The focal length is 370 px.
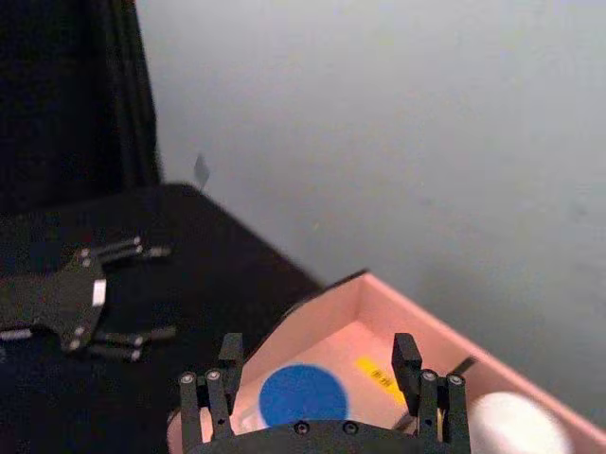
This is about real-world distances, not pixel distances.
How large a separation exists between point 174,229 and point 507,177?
0.509 meters

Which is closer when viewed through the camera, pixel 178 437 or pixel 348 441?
pixel 348 441

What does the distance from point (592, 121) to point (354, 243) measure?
26.5 cm

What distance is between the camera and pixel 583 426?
0.695 feet

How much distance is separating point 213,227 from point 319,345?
376mm

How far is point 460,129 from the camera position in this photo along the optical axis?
313 millimetres

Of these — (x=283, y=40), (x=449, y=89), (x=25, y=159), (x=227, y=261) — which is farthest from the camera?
(x=25, y=159)

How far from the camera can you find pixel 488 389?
254 mm

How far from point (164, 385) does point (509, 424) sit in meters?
0.326

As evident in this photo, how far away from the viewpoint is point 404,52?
1.088 ft

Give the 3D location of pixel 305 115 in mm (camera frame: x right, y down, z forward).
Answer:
(6, -138, 459)

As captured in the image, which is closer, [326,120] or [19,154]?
[326,120]

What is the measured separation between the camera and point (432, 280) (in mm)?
383

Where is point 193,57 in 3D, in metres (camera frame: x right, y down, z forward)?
(-0.181, -0.290, 0.630)

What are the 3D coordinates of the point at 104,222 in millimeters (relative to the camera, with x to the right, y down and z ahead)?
(-336, -8, 636)

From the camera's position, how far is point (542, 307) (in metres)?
0.304

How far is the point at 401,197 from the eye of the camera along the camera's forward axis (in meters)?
0.383

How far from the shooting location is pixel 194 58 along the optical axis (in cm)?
62.8

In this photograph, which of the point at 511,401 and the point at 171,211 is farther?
the point at 171,211

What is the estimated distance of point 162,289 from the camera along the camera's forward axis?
499mm

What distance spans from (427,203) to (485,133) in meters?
0.086

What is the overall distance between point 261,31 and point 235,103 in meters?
0.127

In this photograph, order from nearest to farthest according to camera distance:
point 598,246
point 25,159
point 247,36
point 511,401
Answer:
point 511,401 < point 598,246 < point 247,36 < point 25,159
